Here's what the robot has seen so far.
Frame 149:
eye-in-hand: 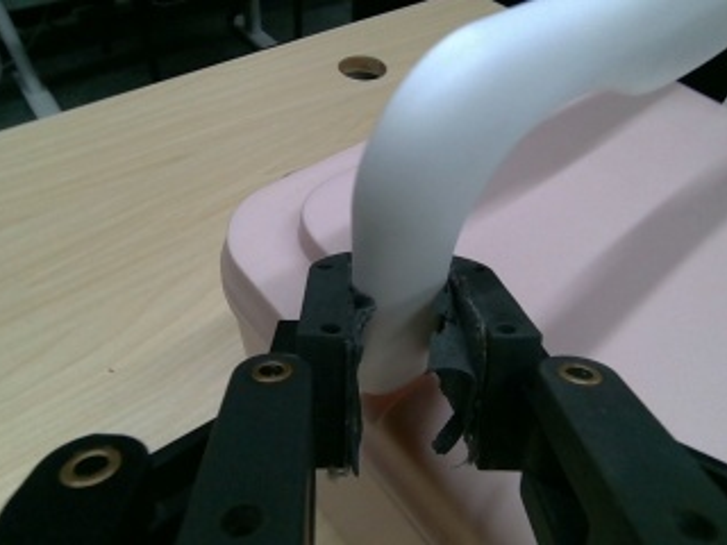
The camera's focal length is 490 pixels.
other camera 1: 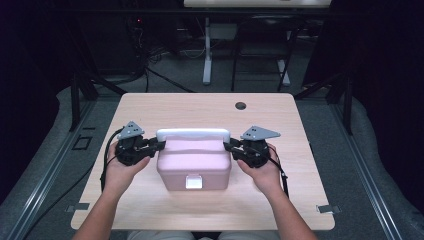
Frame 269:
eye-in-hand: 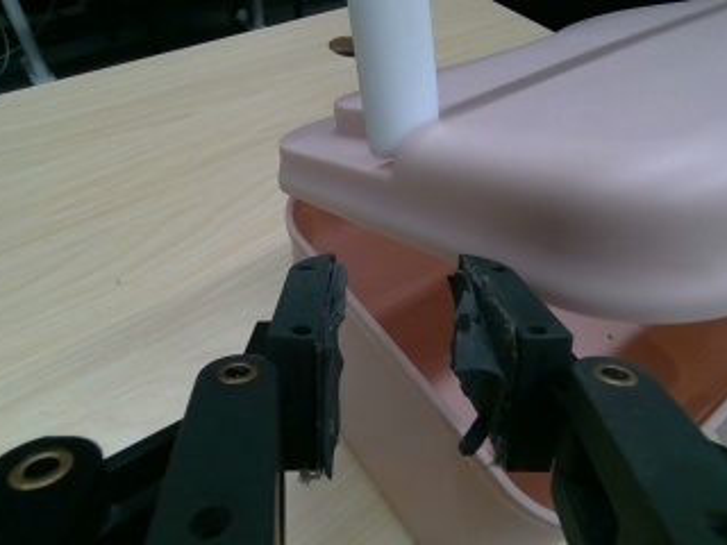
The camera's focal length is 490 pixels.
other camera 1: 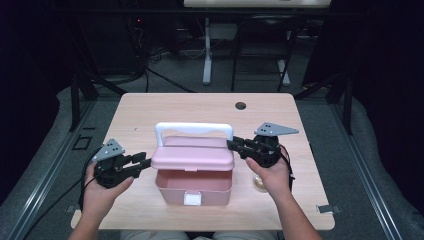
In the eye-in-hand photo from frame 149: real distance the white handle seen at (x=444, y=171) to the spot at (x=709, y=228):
5.3 inches
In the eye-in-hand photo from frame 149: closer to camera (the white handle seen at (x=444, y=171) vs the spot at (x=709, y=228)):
the white handle seen at (x=444, y=171)
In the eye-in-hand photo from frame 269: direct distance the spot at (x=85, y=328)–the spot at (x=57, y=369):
1.1 inches
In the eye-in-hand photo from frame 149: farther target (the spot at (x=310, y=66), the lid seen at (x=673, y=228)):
the spot at (x=310, y=66)
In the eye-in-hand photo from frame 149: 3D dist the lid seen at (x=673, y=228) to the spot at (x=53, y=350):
12.1 inches
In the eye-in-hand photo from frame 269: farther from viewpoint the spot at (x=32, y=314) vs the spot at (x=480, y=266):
the spot at (x=32, y=314)
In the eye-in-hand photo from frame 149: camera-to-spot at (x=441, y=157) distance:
3.1 inches
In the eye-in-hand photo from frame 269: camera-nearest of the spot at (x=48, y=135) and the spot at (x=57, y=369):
the spot at (x=57, y=369)
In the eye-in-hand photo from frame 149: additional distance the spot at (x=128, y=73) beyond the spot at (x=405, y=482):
59.5 inches
